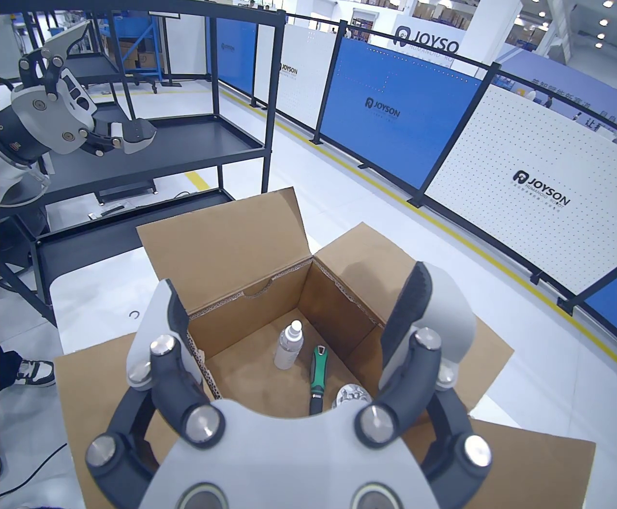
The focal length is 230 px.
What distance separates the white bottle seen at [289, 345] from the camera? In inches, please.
The depth is 13.3 in.
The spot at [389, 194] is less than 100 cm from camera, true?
no
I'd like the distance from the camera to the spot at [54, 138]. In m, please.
The depth is 0.229 m.
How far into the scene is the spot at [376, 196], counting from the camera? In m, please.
I'd estimate 2.195 m.
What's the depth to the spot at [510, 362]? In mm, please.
Looks like 1299 mm.
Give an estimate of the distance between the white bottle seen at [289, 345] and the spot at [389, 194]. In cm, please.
Estimated: 222.0 cm.
